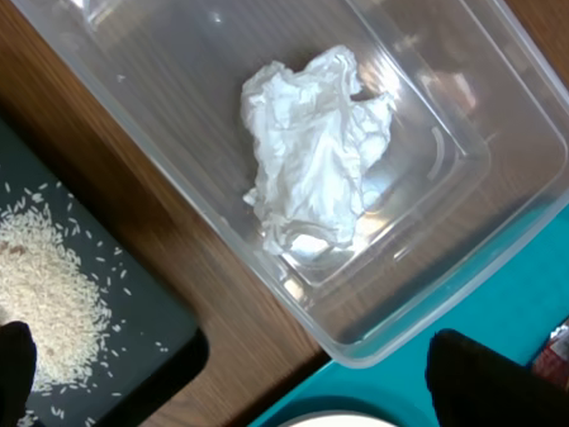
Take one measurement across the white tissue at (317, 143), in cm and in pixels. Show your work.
Actual size: about 11.5 cm
Endpoints: (316, 57), (319, 237)
Apparent size = sqrt((319 - 316)^2 + (237 - 57)^2) = 180 px
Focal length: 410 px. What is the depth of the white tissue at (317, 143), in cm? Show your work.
Distance = focal length * actual size / apparent size = 410 * 11.5 / 180 = 26.2 cm
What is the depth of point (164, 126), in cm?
30.5
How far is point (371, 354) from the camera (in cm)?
22.3
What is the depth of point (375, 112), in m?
0.292
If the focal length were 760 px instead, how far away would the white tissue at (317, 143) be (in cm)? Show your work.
Distance = focal length * actual size / apparent size = 760 * 11.5 / 180 = 48.6 cm
